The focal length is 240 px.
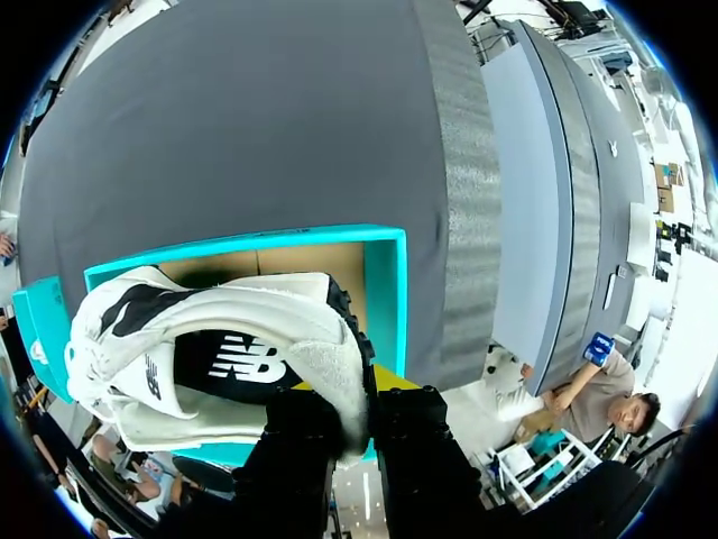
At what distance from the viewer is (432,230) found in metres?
0.341

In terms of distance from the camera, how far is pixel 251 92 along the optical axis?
247 mm

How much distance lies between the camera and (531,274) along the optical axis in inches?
22.63

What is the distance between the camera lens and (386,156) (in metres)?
0.305

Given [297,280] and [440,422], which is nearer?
[440,422]

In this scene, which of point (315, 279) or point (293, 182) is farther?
point (293, 182)

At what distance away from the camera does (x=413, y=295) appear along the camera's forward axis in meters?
0.359

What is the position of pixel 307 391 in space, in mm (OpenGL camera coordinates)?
(-20, -47, -87)

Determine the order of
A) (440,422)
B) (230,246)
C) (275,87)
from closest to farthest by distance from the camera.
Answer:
(440,422), (230,246), (275,87)

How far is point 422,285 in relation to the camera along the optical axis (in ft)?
1.175

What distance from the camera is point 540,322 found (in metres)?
0.562

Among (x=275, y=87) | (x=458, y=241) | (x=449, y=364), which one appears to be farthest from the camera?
(x=449, y=364)

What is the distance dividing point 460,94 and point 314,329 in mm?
444

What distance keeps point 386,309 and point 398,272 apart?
2.24 inches

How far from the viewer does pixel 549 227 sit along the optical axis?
1.557 ft

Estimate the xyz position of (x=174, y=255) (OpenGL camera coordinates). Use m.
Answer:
(-0.158, 0.017, -0.160)

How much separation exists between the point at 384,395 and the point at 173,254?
0.646 feet

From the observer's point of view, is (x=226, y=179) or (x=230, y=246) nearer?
(x=230, y=246)

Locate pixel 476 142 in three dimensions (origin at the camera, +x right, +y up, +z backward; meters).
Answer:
(0.205, 0.228, -0.324)

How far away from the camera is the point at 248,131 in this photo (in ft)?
0.863

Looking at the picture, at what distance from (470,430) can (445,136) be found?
2298 millimetres

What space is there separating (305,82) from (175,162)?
0.749ft

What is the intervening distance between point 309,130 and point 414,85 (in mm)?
190
